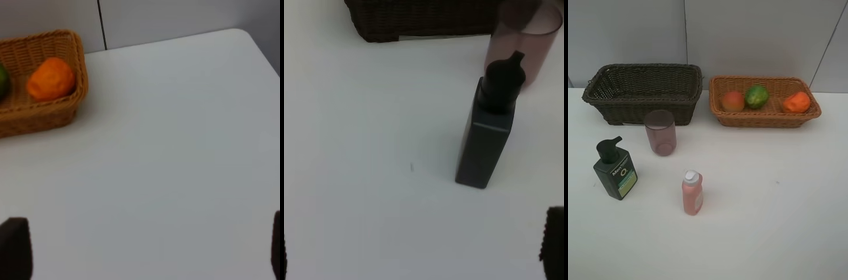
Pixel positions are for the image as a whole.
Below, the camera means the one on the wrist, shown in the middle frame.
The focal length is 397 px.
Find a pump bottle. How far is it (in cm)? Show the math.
Location: (488, 135)
Edge pixels: (471, 112), (512, 124)
Size in pixels = sqrt((512 - 471)^2 + (124 - 112)^2) = 43 px
Actual size: about 3.5 cm
Distance from the camera = focal length * actual size / size in pixels = 397 * 3.5 / 43 = 32.3 cm
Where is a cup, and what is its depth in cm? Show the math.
Location: (521, 37)
Edge pixels: (495, 27), (548, 49)
Size in pixels = sqrt((548 - 495)^2 + (49 - 27)^2) = 57 px
Actual size: about 6.3 cm
Distance from the camera = focal length * actual size / size in pixels = 397 * 6.3 / 57 = 43.9 cm
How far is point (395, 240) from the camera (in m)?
0.375
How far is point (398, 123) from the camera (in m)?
0.458
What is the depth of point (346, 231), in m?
0.377
